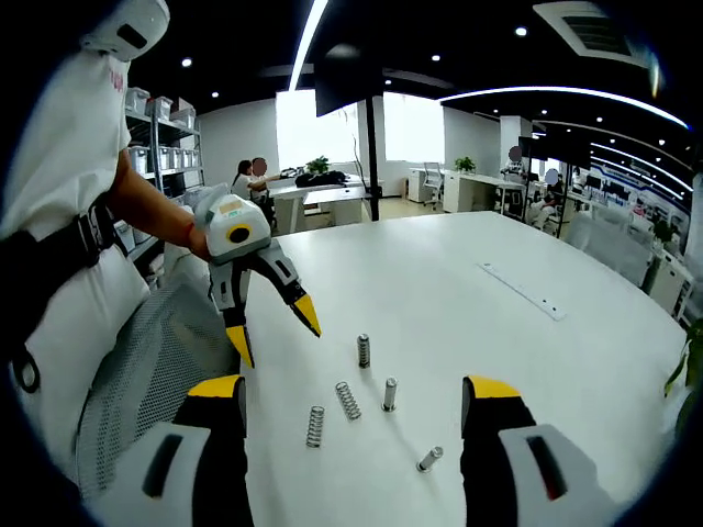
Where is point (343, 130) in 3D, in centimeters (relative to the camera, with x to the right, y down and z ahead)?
(-24.7, -286.3, 402.9)

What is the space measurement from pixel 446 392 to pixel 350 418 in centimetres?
12.6

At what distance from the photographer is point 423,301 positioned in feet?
1.427

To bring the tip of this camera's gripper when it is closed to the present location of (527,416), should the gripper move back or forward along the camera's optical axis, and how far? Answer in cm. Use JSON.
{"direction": "back", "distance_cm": 4.9}

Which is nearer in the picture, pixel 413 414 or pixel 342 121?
pixel 413 414

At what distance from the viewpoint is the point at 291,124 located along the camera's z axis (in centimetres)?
373.9

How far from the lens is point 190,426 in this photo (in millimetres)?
74

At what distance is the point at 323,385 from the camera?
0.279 meters

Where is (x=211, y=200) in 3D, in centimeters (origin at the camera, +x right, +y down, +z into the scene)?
(-15.8, -7.9, 21.1)

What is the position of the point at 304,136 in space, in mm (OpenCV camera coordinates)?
(-993, -2664, 3912)

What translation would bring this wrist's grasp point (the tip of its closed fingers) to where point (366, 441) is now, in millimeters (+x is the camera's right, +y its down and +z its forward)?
(8, 125, 81)

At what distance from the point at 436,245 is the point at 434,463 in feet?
1.990

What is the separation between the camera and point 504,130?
3.916 m

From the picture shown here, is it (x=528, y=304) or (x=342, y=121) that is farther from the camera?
(x=342, y=121)

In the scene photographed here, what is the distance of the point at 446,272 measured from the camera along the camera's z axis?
1.733 feet

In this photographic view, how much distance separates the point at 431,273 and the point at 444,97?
5.620 m

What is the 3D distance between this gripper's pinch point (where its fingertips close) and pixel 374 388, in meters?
0.173

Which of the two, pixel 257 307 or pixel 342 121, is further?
pixel 342 121

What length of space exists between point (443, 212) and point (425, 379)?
4.188 metres

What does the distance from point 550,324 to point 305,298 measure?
44.8 cm

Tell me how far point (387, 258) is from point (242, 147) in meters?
4.538

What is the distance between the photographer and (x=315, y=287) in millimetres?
504

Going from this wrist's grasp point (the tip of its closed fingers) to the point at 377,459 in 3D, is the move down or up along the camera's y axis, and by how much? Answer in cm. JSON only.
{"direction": "down", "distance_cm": 13.5}

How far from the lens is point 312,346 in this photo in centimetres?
34.6

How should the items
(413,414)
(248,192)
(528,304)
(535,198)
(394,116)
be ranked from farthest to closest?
(394,116), (535,198), (248,192), (528,304), (413,414)

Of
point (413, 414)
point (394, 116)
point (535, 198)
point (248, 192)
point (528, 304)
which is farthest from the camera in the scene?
point (394, 116)

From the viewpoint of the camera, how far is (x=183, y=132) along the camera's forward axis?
195.9 cm
